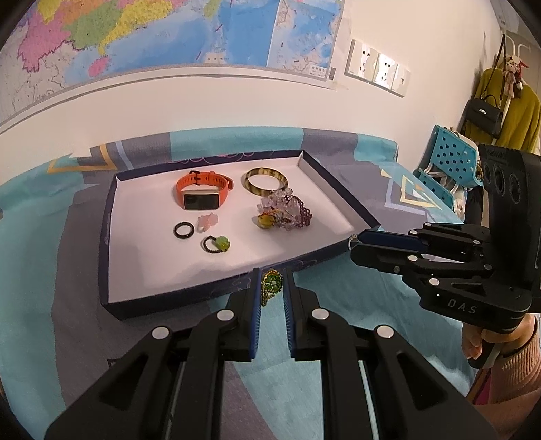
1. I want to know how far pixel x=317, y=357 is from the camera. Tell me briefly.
Measured from the camera, pixel x=317, y=357 is 6.7 centimeters away.
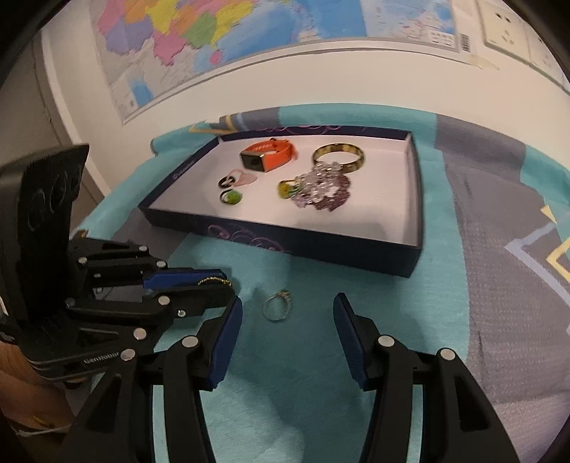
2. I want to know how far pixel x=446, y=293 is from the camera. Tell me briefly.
Measured from the camera, pixel x=446, y=293 is 11.3 centimeters away.
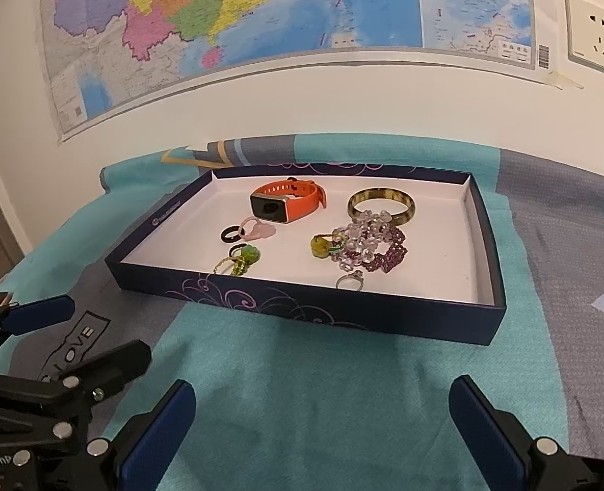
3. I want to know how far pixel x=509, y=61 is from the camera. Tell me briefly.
Measured from the camera, pixel x=509, y=61 is 25.3 centimeters away.
